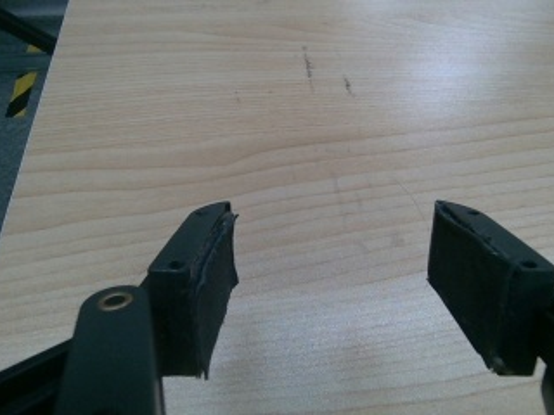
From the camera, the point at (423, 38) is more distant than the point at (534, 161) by 0.06 m.
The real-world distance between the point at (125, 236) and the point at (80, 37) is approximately 0.15 m.
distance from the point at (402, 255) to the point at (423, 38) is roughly 0.16 m
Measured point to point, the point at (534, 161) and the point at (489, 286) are 0.15 m apart.
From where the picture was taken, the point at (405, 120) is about 0.20 m away.
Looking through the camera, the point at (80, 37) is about 0.24 m away.
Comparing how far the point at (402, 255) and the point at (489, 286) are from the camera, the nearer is the point at (489, 286).
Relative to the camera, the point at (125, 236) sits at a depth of 0.17 m.
